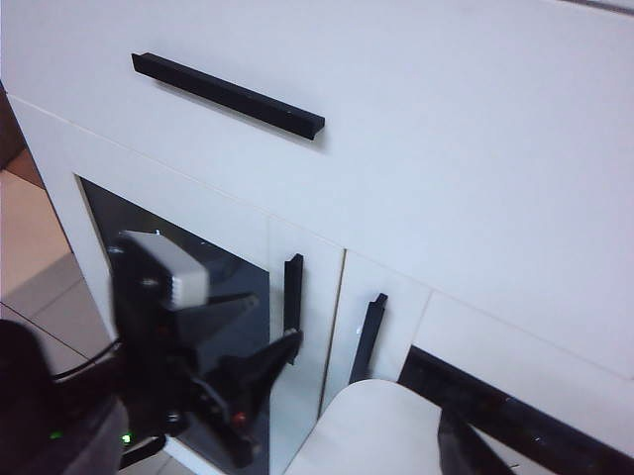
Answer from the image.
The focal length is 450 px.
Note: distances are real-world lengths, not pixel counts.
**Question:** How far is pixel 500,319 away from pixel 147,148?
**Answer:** About 31.3 cm.

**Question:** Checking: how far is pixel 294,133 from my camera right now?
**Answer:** Roughly 27.6 cm.

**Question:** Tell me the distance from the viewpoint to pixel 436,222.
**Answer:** Approximately 27.7 cm.

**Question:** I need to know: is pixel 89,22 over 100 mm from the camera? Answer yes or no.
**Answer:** Yes.

